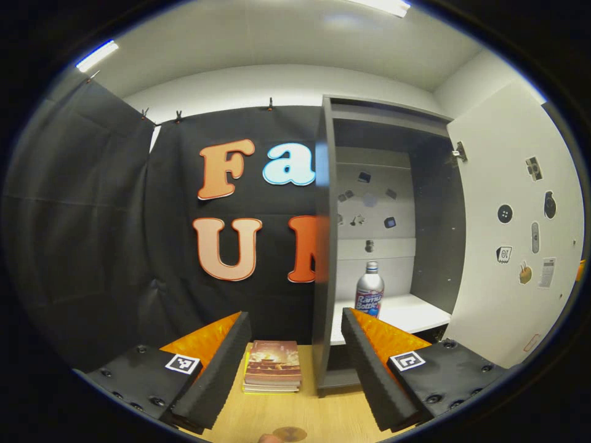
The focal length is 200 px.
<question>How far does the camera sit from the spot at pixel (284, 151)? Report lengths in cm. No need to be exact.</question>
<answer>It's 86 cm away.</answer>
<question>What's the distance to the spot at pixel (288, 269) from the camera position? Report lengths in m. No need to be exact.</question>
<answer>Depth: 0.81 m.</answer>
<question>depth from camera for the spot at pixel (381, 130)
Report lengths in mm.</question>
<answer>About 460 mm.</answer>
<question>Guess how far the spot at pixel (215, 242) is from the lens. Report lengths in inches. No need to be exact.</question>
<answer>Estimated at 33 in.</answer>
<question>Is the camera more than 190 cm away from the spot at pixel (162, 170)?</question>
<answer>no</answer>
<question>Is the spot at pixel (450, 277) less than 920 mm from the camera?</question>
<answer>yes</answer>
